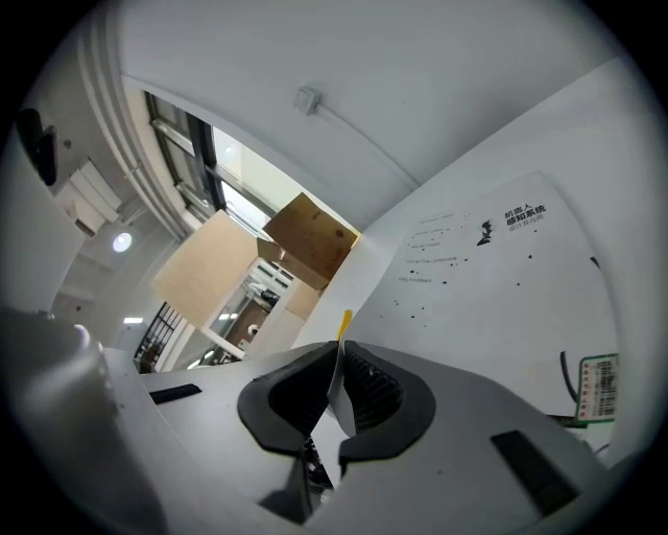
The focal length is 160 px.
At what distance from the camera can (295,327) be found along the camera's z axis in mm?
1401

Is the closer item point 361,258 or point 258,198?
point 361,258

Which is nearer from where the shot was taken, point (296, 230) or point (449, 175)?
point (449, 175)

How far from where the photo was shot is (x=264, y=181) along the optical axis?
4.326ft

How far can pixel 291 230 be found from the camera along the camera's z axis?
2.484 feet

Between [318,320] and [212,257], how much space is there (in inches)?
53.94

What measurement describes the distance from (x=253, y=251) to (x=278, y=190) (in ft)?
2.073

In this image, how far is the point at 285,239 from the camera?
0.731 metres

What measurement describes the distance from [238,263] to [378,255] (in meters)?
1.409

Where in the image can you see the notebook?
(501,283)

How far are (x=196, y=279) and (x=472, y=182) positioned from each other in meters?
1.726

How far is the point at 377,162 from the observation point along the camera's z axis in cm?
49.7

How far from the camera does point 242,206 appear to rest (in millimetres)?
1864

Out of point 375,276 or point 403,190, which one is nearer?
point 375,276

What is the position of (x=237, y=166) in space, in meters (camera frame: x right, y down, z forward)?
(-1.091, -1.046, 1.302)

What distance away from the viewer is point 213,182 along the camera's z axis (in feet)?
5.193

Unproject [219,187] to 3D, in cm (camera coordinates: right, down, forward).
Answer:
(-165.6, -107.3, 168.3)

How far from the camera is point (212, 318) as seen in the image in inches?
41.78
